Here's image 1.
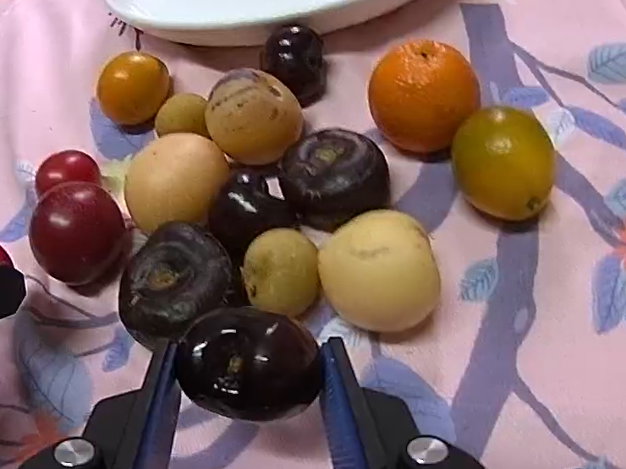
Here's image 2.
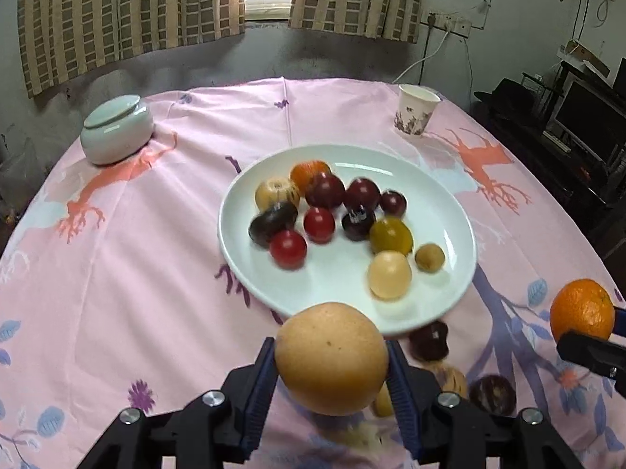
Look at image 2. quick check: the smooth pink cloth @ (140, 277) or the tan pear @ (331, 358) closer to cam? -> tan pear
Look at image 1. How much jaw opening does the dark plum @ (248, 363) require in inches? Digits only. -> 1.2
